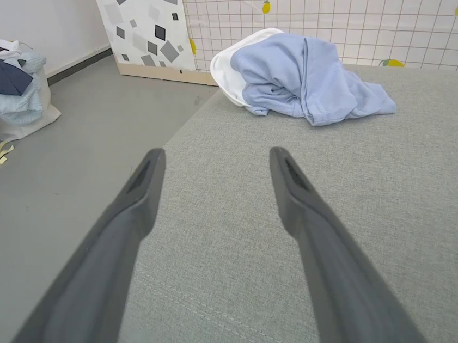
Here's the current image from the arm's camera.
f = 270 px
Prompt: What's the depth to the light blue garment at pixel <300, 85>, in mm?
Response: 379 mm

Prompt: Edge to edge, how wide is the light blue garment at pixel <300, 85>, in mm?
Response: 117 mm

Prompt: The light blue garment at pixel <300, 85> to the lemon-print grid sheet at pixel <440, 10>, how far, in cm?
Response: 74.0 cm

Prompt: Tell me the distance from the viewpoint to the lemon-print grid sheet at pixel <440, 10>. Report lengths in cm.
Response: 75.6 cm

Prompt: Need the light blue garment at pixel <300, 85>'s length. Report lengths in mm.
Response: 222 mm

